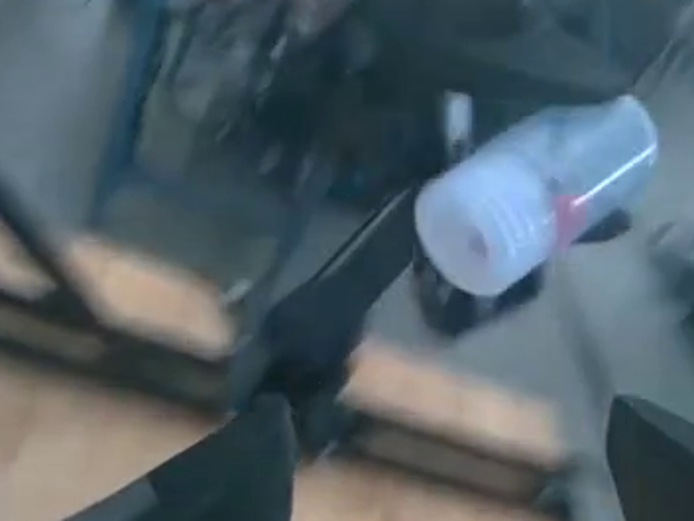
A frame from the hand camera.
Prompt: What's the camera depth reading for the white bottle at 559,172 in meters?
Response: 0.187 metres

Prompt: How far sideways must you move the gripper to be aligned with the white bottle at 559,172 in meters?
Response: 0.041 metres right

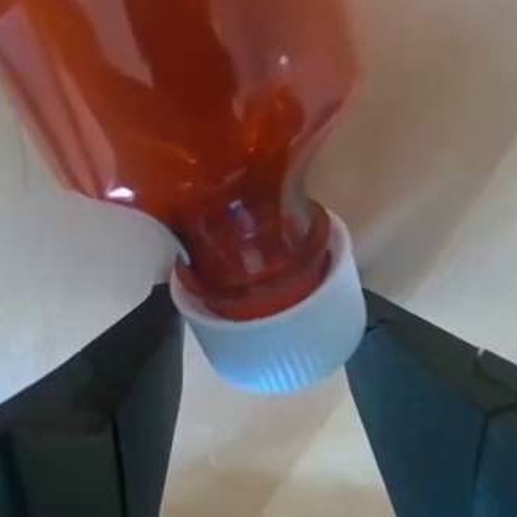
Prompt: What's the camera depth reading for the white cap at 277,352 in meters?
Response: 0.085 metres

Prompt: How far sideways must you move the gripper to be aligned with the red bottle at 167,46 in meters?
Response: 0.015 metres left

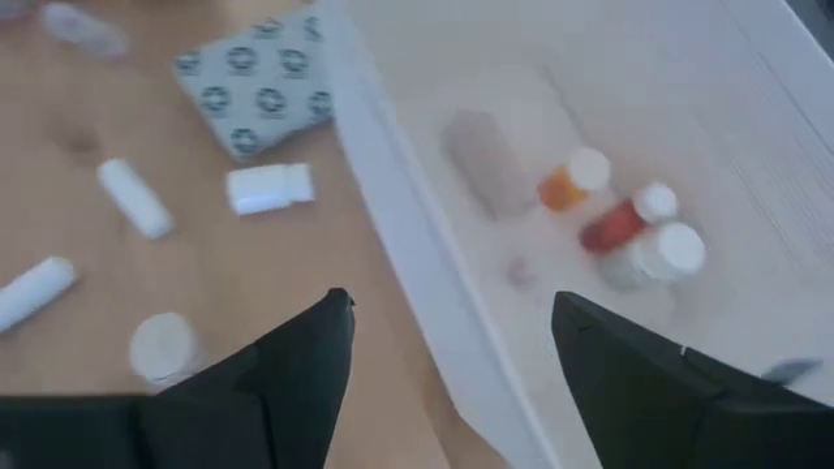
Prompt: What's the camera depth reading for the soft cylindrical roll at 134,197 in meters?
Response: 0.369 metres

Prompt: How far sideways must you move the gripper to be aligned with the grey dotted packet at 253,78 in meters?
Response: 0.161 metres left

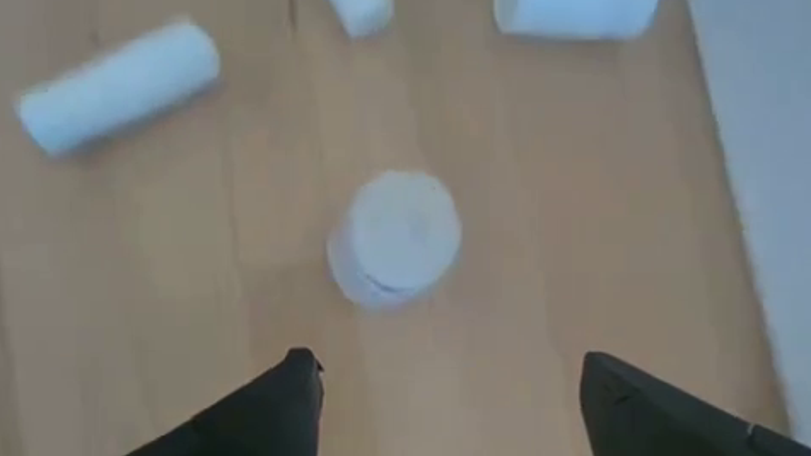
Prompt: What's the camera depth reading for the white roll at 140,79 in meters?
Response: 0.223 metres

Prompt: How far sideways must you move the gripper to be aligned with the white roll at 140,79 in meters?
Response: 0.120 metres left

